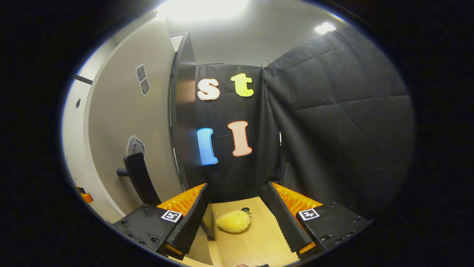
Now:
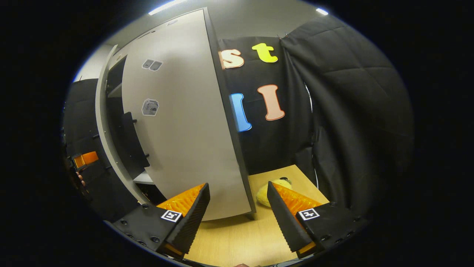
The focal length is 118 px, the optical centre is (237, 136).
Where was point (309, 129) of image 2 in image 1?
[276, 164]
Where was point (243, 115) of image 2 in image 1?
[210, 149]
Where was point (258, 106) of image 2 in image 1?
[226, 141]
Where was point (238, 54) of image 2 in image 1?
[216, 85]
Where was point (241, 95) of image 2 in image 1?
[211, 130]
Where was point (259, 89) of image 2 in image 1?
[229, 125]
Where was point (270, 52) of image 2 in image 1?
[248, 84]
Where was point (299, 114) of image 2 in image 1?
[267, 150]
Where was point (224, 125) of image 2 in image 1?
[175, 173]
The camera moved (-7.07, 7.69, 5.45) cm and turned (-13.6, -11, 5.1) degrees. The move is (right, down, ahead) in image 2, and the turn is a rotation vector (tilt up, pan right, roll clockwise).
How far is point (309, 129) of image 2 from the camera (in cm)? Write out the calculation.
In image 1: (276, 164)
Lens distortion: too large to triangulate
Depth ≈ 83.0 cm
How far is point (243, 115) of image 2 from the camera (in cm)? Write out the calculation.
In image 1: (210, 149)
Lens distortion: small
Without the rotation = (210, 149) rotated by (13.6, 11, -5.1) degrees = (233, 122)
Parallax in x = 233 - 243 = -10 px
Pixels from centre = 233 - 237 = -4 px
Depth = (focal length × move right - pixels from centre × move ahead) / parallax = (118 × (-7.07) - (-4) × 5.45) / (-10) = (-834.26 - (-21.8)) / (-10) = -812.46 / (-10) = 81.2 cm
